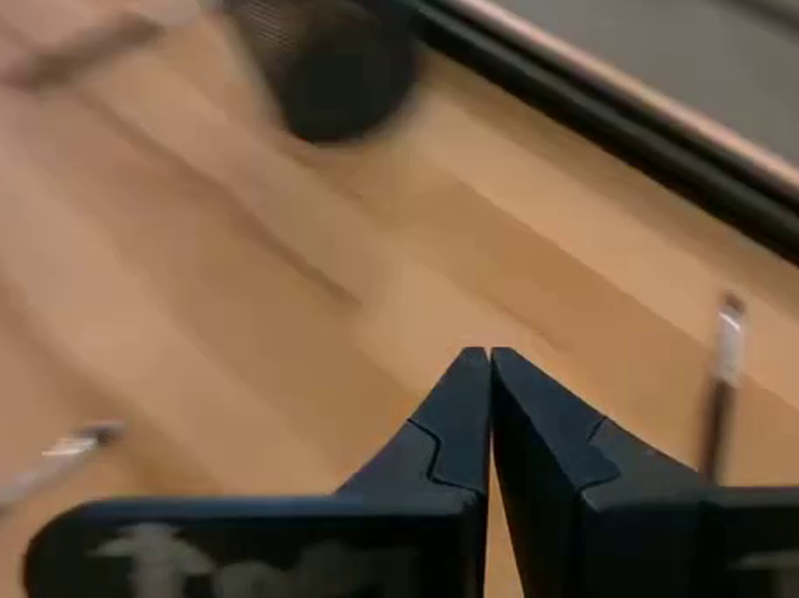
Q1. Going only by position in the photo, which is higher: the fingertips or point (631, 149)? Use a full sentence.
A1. In the photo, point (631, 149) appears higher than the fingertips.

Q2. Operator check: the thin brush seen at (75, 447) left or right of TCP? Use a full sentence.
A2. For alignment with the thin brush seen at (75, 447), the direction of travel is left.

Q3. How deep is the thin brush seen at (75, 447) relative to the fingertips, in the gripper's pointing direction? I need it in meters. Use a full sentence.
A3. The forward offset of the thin brush seen at (75, 447) from the gripper's fingertips along the approach axis is 0.095 m.

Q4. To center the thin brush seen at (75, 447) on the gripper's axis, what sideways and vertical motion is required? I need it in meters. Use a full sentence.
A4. In the gripper's own frame, pointing the fingers straight at the thin brush seen at (75, 447) calls for a shift of 0.161 m left and 0.090 m down.

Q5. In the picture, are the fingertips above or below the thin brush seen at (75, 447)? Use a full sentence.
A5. In the picture, the fingertips are above the thin brush seen at (75, 447).

